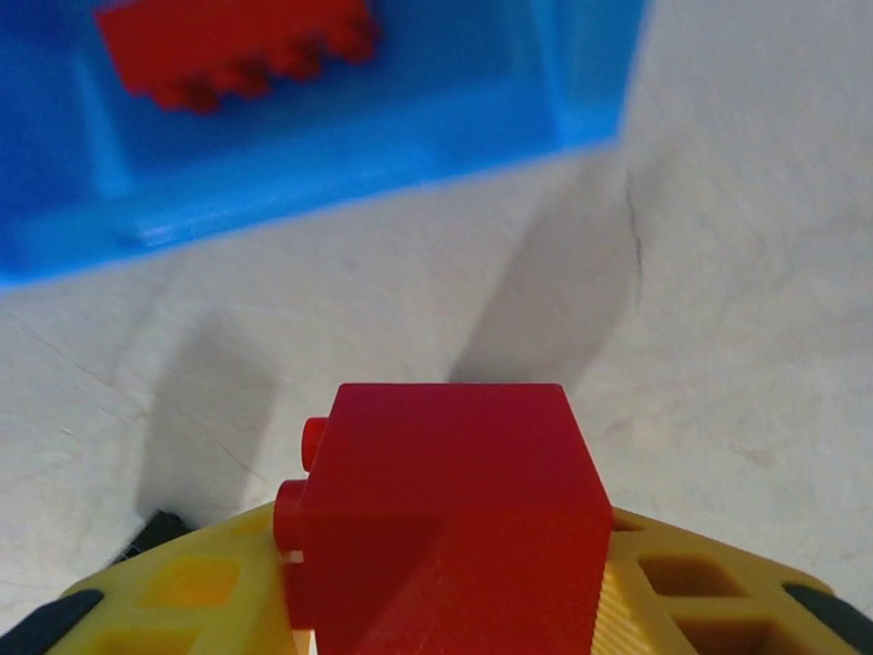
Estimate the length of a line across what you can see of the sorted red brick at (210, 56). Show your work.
True span ≈ 6.4 cm
Edge pixels: (111, 56), (371, 56)
Span in pixels = 371 - 111 = 260 px
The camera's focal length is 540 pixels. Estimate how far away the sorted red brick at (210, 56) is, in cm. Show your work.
Depth = focal length × true span / span in pixels = 540 × 6.4 / 260 = 13.3 cm
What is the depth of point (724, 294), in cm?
16.9
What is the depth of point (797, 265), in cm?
16.5
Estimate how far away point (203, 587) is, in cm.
6.5
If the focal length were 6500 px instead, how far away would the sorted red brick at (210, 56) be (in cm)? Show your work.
Depth = focal length × true span / span in pixels = 6500 × 6.4 / 260 = 160.0 cm
